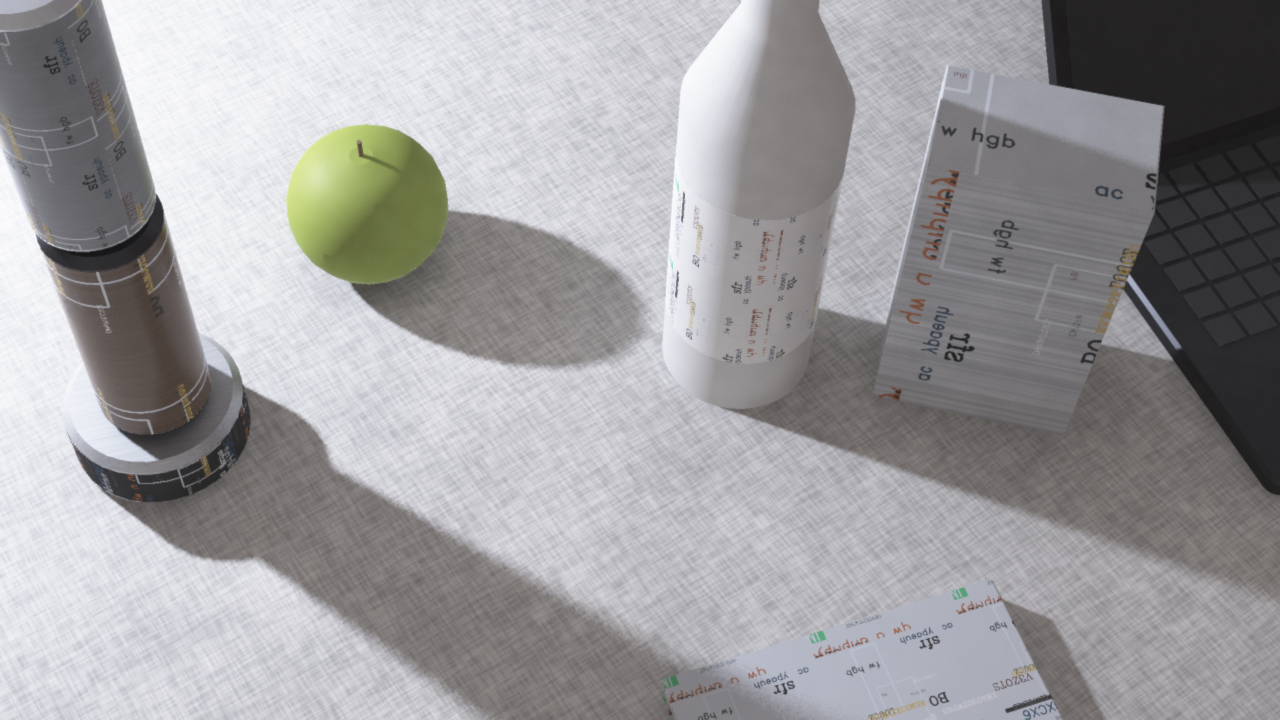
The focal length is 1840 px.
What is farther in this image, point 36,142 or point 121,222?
point 121,222

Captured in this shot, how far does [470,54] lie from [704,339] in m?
0.273

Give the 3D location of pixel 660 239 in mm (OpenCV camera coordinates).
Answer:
(11, -65, 988)

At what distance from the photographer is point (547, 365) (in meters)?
0.939

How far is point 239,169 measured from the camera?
3.303 feet

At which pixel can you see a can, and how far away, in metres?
(134, 328), 0.794 metres

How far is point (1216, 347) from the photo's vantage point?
3.096 feet

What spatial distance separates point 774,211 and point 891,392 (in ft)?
0.544

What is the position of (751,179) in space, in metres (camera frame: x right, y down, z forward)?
(0.047, -0.077, 0.783)

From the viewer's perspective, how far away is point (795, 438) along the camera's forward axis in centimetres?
91.8

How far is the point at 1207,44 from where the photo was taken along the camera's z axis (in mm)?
999

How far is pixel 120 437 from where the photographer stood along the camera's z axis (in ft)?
2.838

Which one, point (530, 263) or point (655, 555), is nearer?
point (655, 555)

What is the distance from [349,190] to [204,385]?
12.1 centimetres

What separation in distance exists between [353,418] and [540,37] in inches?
11.00

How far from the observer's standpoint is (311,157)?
923mm

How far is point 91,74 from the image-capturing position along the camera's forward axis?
68.5 cm
